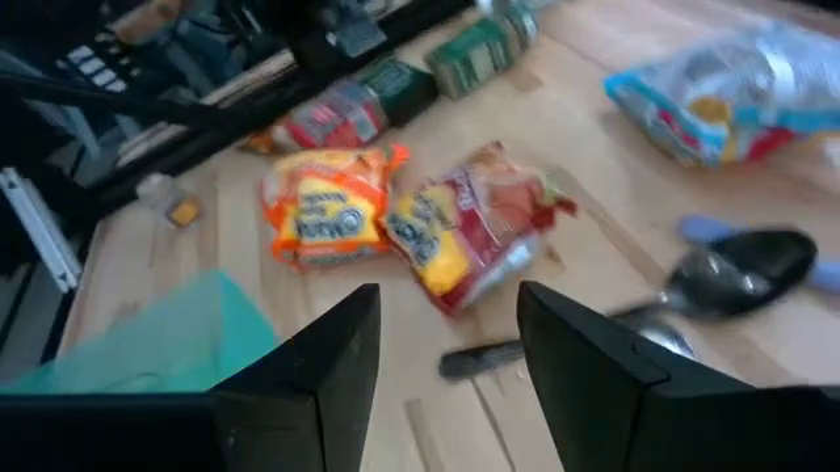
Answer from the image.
> What about the red-and-yellow snack packet located at x=479, y=236, within 20 centimeters of the jaw tips? Reply YES or NO.
YES
> Find the left/right offset of the orange-yellow packet located at x=328, y=203 relative to the tips of the gripper. A rough figure will do.
8 centimeters left
> 50 centimeters forward along the gripper axis — would that still leave it short of the orange-yellow packet located at x=328, y=203? Reply YES or NO.
NO
